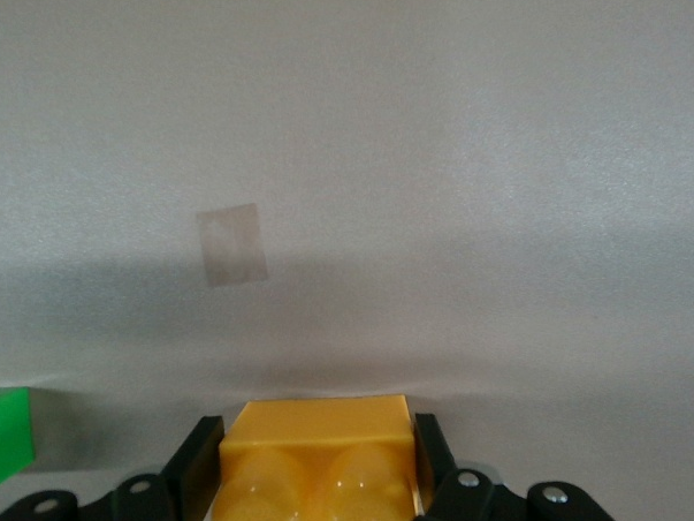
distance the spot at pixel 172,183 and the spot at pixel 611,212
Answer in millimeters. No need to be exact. 169mm
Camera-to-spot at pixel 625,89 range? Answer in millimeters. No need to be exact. 167mm
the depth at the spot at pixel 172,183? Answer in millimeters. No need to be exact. 171mm
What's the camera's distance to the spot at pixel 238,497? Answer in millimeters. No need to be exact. 122mm
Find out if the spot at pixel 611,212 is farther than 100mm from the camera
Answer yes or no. yes
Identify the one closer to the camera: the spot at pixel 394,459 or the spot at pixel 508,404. the spot at pixel 394,459
